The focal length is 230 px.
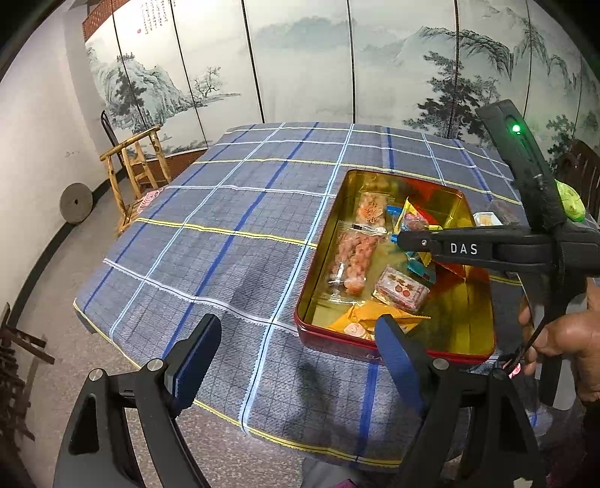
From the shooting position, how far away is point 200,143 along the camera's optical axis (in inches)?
59.07

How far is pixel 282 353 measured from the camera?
0.699ft

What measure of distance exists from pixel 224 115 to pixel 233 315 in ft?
4.916

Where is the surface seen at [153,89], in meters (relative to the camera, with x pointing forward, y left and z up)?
(1.172, 1.109, 1.262)

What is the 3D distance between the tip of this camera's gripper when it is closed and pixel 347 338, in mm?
63

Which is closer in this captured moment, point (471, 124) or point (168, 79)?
point (471, 124)

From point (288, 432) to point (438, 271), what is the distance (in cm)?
24.9

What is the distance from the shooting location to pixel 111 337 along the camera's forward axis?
0.229 metres

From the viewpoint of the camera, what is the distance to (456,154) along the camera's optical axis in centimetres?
47.5

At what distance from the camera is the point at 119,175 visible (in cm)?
213.3

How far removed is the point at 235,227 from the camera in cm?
34.6

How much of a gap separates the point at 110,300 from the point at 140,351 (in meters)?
0.128

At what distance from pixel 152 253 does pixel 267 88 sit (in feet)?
4.029

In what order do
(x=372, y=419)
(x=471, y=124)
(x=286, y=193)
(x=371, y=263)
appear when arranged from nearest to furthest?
(x=372, y=419)
(x=371, y=263)
(x=286, y=193)
(x=471, y=124)

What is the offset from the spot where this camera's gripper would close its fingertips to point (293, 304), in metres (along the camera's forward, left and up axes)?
(0.118, 0.004, -0.020)

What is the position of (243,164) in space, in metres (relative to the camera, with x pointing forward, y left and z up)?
(0.495, 0.126, 0.206)

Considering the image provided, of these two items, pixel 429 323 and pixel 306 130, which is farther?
pixel 306 130

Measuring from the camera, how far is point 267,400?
0.600ft

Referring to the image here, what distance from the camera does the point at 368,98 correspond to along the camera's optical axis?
97.2cm

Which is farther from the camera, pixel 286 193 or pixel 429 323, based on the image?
pixel 286 193

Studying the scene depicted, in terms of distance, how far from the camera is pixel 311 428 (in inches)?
6.35

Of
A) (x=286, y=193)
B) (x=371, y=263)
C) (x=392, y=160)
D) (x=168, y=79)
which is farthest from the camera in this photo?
(x=168, y=79)

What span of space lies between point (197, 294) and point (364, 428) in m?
0.242

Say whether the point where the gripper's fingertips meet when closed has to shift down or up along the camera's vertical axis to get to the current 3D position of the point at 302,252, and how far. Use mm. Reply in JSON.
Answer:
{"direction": "up", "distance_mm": 36}

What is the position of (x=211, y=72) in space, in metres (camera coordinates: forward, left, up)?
(1.055, 0.553, 1.156)

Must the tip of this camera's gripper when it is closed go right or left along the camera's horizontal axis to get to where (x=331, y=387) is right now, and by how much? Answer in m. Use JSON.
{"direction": "right", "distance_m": 0.031}

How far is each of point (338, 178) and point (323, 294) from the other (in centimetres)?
25.0
